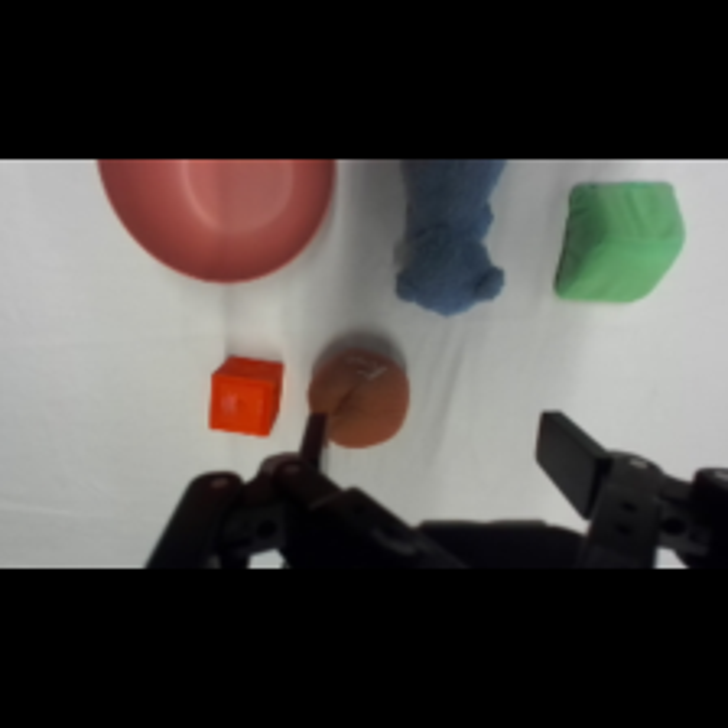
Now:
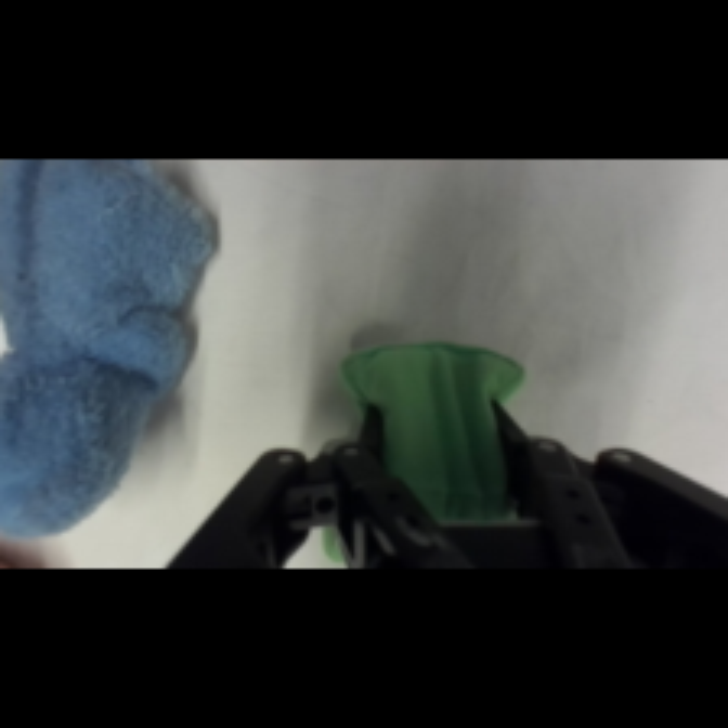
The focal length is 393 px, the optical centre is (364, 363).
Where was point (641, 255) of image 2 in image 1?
out of view
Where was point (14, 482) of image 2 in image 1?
[469, 277]
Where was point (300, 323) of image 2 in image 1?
[538, 208]
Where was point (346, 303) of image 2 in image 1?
[563, 195]
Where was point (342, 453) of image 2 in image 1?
on the gripper
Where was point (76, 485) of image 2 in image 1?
[497, 276]
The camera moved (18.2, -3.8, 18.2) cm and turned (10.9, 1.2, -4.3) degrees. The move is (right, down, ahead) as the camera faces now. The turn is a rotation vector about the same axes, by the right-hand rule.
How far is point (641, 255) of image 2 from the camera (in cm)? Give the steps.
Same point in image 1: out of view, so can't triangulate
Estimated depth ~ 17.8 cm
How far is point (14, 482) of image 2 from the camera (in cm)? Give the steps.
Same point in image 1: (469, 277)
Lens distortion: small
With the camera's turn undone = (469, 277) rotated by (-10.9, -1.2, 4.3) degrees = (461, 361)
Disparity in x = 461 - 14 = 447 px
Pixels from centre = 461 - 364 = 97 px
Depth = (focal length * move right - pixels from centre * move ahead) / disparity = (393 * 18.2 - 97 * 18.2) / 447 = (7152.6 - 1765.4) / 447 = 5387.2 / 447 = 12.1 cm
